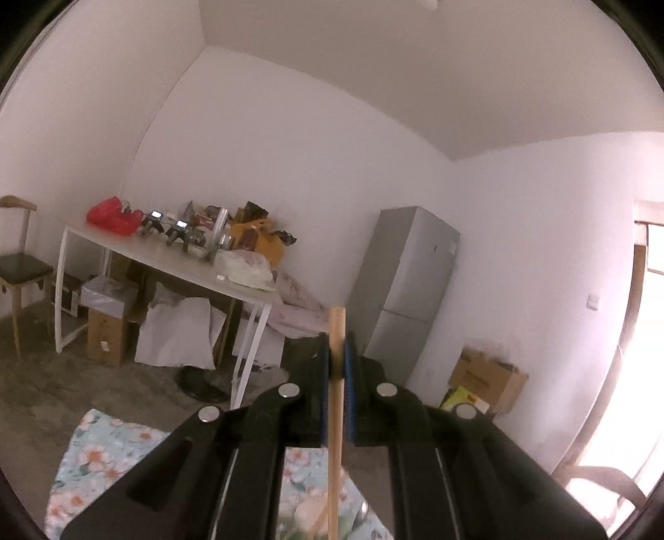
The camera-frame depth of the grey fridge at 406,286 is 1.98 m.
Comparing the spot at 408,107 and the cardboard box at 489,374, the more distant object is the spot at 408,107.
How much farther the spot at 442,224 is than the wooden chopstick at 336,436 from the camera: 1.90 m.
